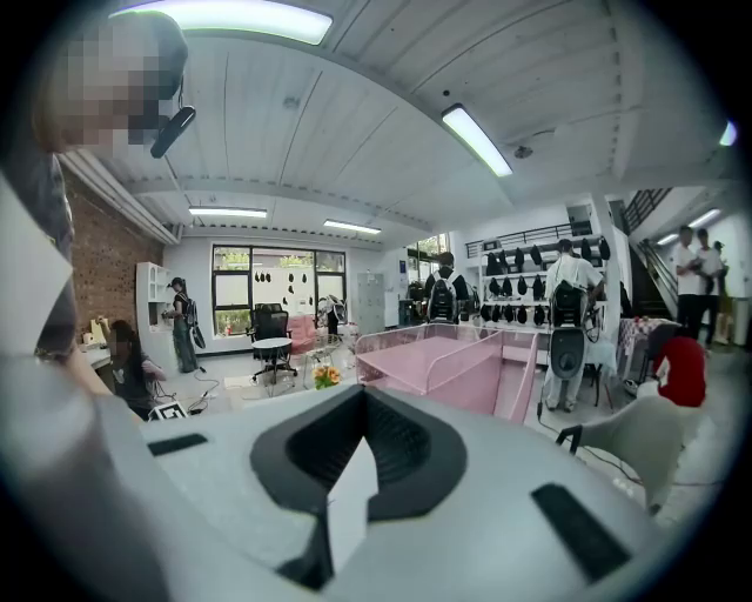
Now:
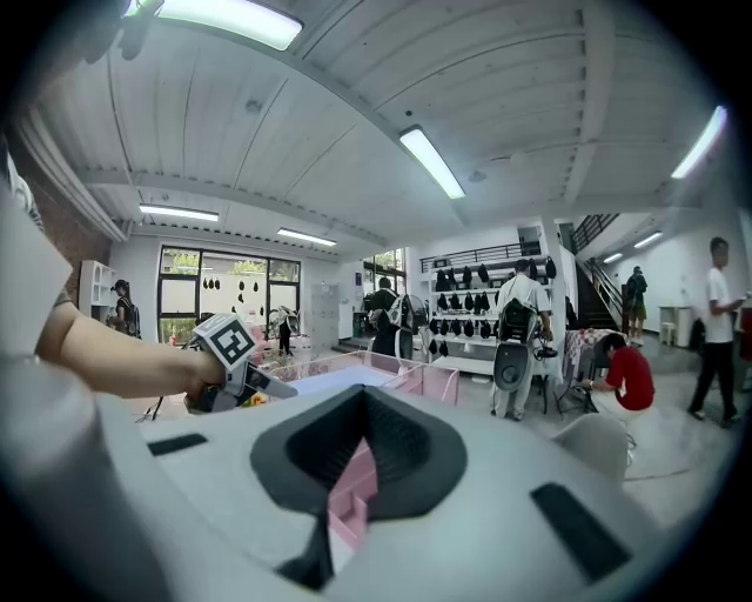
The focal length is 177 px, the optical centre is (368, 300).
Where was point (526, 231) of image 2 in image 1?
[576, 209]
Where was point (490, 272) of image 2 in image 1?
[543, 254]
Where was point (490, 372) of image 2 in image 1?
[543, 361]
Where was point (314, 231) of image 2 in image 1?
[358, 220]
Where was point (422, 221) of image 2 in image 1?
[468, 203]
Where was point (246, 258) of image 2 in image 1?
[292, 251]
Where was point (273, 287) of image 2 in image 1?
[320, 278]
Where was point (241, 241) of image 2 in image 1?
[288, 236]
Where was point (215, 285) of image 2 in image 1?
[266, 278]
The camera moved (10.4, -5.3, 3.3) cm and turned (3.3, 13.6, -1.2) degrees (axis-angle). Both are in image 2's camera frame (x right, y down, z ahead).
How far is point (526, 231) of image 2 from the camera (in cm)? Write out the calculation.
Same point in image 1: (576, 209)
Lens distortion: too large to triangulate
Estimated depth ≈ 602.6 cm
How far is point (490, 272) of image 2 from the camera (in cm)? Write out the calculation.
Same point in image 1: (543, 254)
Lens distortion: too large to triangulate
Estimated depth ≈ 242.5 cm
